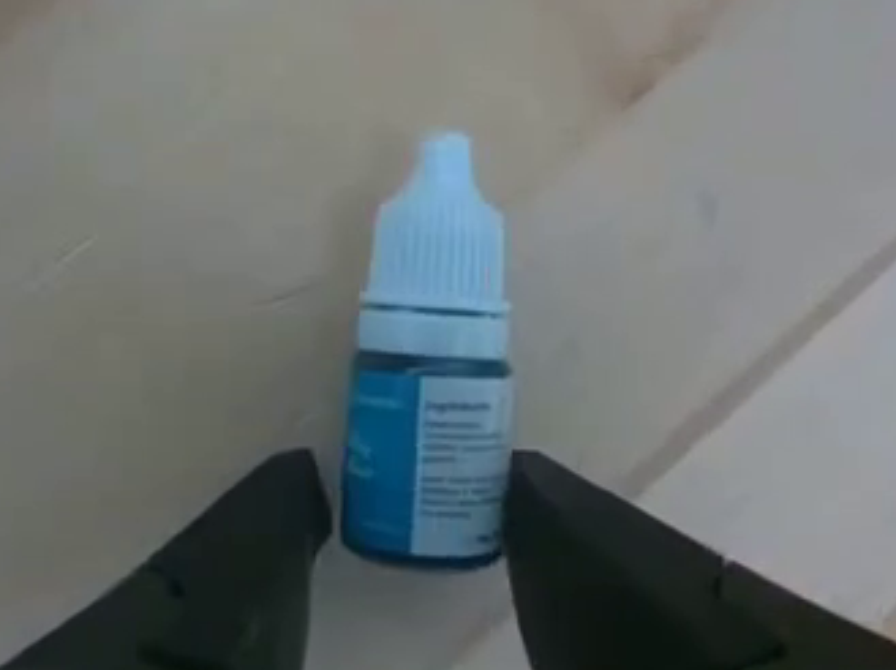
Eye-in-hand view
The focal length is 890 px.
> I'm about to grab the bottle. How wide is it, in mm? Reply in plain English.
Just about 17 mm.
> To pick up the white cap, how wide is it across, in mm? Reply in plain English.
I'd say 14 mm.
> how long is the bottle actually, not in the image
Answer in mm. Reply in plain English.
It comes to about 49 mm.
